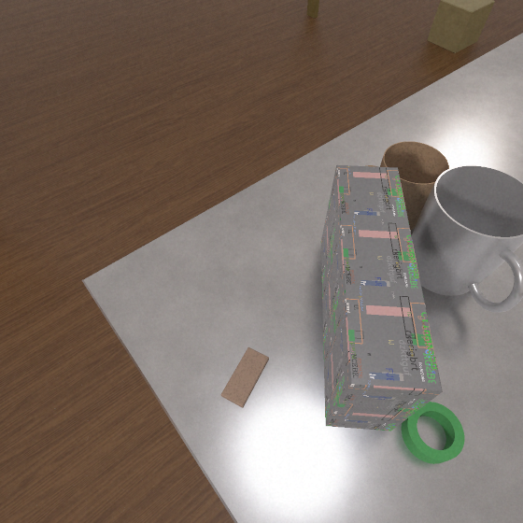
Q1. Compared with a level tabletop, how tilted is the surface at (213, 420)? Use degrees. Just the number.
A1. 0

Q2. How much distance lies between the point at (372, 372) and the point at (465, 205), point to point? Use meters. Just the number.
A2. 0.274

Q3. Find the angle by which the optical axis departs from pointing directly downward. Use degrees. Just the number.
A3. 35

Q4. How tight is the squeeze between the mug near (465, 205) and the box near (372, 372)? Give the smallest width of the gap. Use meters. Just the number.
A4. 0.035

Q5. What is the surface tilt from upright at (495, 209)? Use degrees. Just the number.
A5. 2

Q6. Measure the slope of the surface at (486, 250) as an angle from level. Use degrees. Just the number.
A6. 89

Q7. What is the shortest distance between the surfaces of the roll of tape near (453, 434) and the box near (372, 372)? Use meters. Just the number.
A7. 0.010

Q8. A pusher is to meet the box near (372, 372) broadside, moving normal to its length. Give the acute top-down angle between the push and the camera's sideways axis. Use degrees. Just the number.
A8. 4

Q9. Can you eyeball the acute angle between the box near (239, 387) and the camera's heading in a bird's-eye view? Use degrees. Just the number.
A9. 28

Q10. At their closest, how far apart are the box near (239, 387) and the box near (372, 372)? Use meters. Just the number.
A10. 0.056

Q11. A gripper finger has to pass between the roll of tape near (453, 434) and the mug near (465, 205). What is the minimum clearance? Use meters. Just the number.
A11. 0.108

